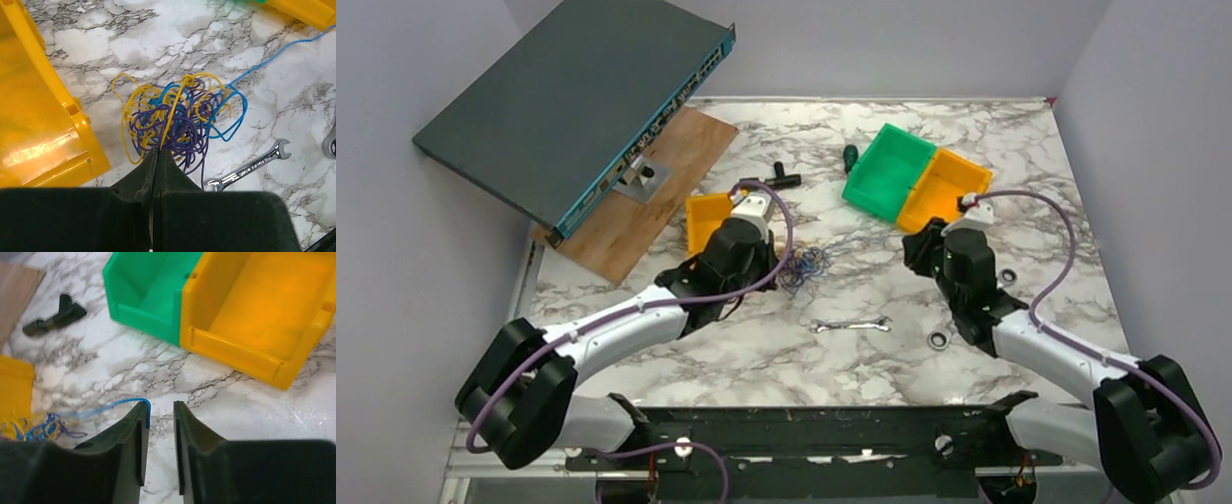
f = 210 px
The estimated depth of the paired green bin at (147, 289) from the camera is thirty-one centimetres.
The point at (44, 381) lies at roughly thirty-six centimetres from the camera.
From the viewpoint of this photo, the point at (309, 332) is fifteen centimetres away.
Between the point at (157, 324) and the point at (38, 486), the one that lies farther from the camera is the point at (157, 324).
